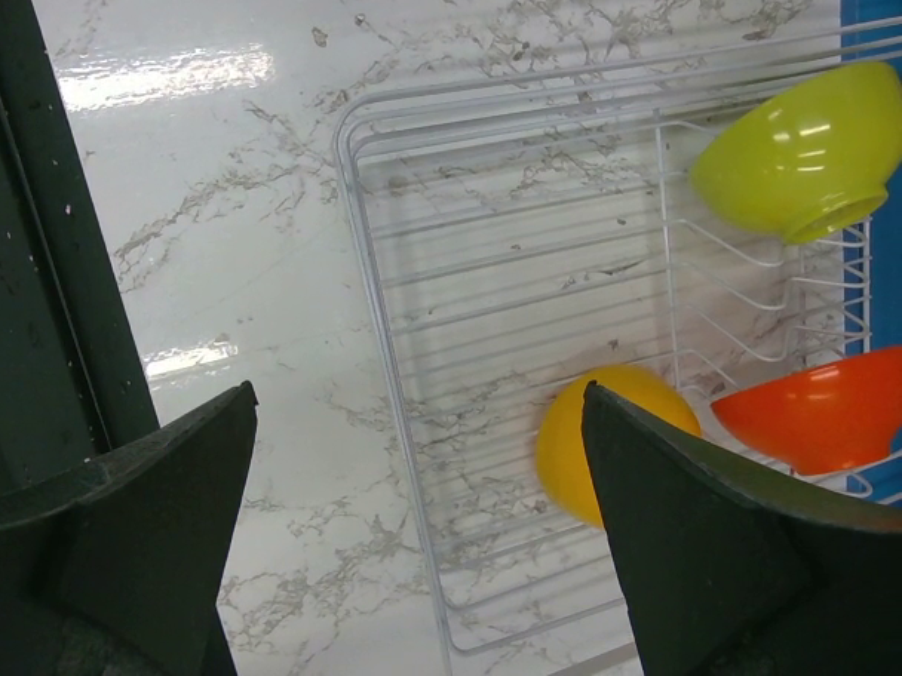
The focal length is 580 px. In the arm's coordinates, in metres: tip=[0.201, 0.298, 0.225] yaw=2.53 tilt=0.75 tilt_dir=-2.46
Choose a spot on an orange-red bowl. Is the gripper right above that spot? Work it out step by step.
Orange-red bowl: at (831, 417)
Where the gripper would land: (330, 306)
Gap right in the picture ≈ 0.261 m
Gap up in the picture ≈ -0.057 m
Picture right, in the arm's axes = (cos(yaw), sin(yaw)) = (cos(2.53), sin(2.53)) = (-0.819, 0.574)
Picture up, in the arm's axes = (-sin(yaw), cos(yaw)) = (-0.574, -0.819)
Move = gap right · picture right + gap up · picture up = 0.261 · (-0.819, 0.574) + (-0.057) · (-0.574, -0.819) = (-0.181, 0.196) m
Goal = tip + move = (0.201, 0.298) + (-0.181, 0.196) = (0.020, 0.494) m
Distance to move = √((-0.181)² + 0.196²) = 0.267 m
Lined up (within 0.02 m)? 0.267 ≥ 0.02, so no
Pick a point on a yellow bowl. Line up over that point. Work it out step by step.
Yellow bowl: at (801, 168)
Where the gripper would land: (330, 306)
Gap right in the picture ≈ 0.230 m
Gap up in the picture ≈ 0.077 m
Picture right, in the arm's axes = (cos(yaw), sin(yaw)) = (cos(2.53), sin(2.53)) = (-0.819, 0.574)
Picture up, in the arm's axes = (-sin(yaw), cos(yaw)) = (-0.574, -0.819)
Move = gap right · picture right + gap up · picture up = 0.230 · (-0.819, 0.574) + 0.077 · (-0.574, -0.819) = (-0.233, 0.069) m
Goal = tip + move = (0.201, 0.298) + (-0.233, 0.069) = (-0.032, 0.367) m
Distance to move = √((-0.233)² + 0.069²) = 0.243 m
Lined up before moving (within 0.02 m)? 0.243 ≥ 0.02, so no
